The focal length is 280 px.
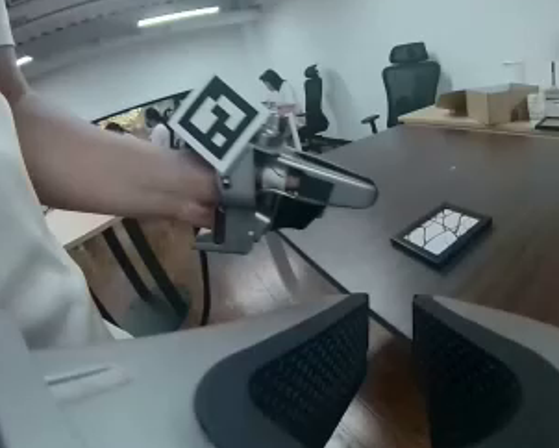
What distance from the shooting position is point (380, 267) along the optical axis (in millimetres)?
384

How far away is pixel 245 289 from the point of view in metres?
1.649

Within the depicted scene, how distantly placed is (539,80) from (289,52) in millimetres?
3024

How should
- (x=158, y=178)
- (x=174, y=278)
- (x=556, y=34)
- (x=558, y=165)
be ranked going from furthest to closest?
(x=174, y=278), (x=556, y=34), (x=558, y=165), (x=158, y=178)

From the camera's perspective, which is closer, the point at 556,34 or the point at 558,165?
the point at 558,165

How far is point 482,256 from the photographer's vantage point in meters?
0.316

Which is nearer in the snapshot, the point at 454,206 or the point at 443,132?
the point at 454,206

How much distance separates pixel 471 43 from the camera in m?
1.267

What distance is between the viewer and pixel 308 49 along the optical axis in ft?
9.530

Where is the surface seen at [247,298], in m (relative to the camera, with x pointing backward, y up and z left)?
(-1.573, -0.392, 0.178)

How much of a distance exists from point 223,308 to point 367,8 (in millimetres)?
2463

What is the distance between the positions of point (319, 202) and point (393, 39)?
227.5 cm

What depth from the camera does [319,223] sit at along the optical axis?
0.555m

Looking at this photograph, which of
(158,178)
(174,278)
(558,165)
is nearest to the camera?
(158,178)

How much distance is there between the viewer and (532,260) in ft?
0.871

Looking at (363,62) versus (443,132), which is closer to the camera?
(443,132)

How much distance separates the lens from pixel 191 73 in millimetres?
4193

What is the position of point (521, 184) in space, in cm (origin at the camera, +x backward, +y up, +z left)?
(-40.3, 6.3, -45.8)

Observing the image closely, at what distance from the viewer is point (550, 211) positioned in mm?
310

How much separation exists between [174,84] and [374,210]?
180.47 inches

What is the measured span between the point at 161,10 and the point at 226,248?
15.897ft

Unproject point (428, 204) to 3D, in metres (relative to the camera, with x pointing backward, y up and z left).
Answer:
(-0.474, 0.030, -0.273)

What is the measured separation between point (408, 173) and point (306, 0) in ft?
9.820
